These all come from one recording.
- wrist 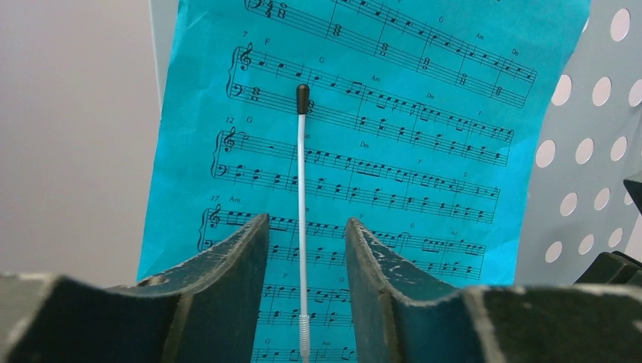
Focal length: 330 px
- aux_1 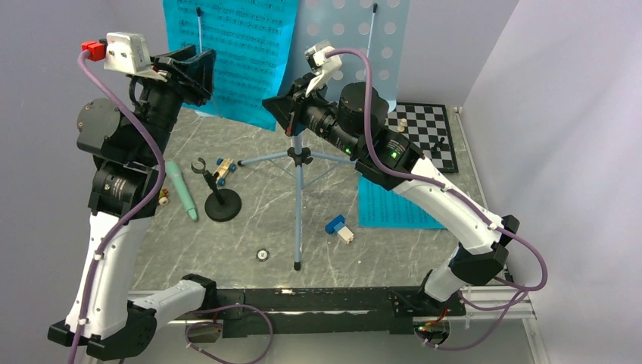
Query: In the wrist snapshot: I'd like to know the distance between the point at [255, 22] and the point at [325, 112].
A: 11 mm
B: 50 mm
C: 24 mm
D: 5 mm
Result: B: 50 mm
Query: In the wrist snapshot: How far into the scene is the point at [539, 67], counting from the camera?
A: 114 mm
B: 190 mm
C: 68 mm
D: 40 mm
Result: B: 190 mm
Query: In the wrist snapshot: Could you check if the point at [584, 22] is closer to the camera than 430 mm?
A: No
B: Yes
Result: B: Yes
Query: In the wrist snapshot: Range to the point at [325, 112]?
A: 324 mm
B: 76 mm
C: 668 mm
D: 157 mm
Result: D: 157 mm
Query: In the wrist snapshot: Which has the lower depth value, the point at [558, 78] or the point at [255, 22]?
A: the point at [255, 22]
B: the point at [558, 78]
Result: A: the point at [255, 22]
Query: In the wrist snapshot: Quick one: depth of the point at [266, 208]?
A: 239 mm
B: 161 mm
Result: B: 161 mm
